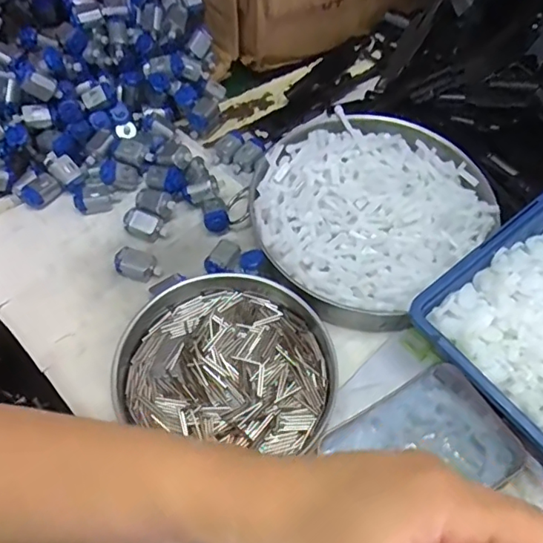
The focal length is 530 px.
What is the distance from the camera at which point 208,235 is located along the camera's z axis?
411 mm

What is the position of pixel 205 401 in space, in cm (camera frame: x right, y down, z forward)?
(-4.2, 8.2, 33.6)

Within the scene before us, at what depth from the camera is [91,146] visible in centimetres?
42.2

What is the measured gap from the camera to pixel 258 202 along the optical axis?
0.393 m

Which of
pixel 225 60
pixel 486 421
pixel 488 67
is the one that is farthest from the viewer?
pixel 225 60

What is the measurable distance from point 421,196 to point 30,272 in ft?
0.965

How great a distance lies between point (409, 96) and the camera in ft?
1.487

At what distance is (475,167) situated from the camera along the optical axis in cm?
41.4

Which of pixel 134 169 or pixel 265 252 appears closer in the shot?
pixel 265 252

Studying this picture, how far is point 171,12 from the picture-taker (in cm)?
48.3

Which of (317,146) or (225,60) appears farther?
(225,60)

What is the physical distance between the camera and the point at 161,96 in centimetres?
45.1

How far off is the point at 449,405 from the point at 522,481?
2.20 inches

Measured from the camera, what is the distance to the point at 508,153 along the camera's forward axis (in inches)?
16.75

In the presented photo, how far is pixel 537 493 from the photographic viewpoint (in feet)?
0.989

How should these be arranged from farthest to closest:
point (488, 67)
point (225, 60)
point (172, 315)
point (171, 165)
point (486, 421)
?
point (225, 60)
point (488, 67)
point (171, 165)
point (172, 315)
point (486, 421)

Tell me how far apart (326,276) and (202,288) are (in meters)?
0.087

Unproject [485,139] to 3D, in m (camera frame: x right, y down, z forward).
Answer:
(0.175, -0.108, 0.436)

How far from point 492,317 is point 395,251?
81 millimetres

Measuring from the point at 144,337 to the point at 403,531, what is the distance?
23.2cm

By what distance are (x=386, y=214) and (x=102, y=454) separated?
0.261 metres

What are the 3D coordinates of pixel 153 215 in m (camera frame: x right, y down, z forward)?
(-0.088, -0.042, 0.397)

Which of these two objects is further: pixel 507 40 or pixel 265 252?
pixel 507 40
